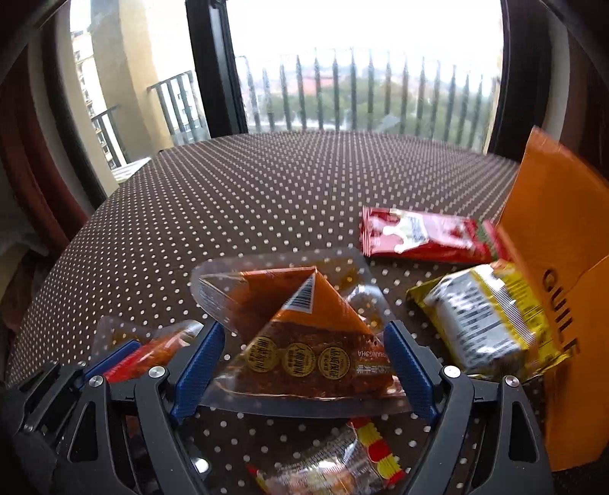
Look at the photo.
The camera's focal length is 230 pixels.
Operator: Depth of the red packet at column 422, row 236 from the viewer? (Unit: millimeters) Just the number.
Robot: 167
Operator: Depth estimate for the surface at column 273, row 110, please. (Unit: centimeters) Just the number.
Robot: 55.1
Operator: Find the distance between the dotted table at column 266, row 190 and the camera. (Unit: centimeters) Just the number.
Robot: 25.6
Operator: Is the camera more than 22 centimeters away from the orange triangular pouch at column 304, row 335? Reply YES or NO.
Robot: NO
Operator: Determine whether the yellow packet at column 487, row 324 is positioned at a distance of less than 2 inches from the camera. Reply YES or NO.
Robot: NO
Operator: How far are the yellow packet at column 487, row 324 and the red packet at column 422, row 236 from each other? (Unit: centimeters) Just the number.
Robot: 9.3
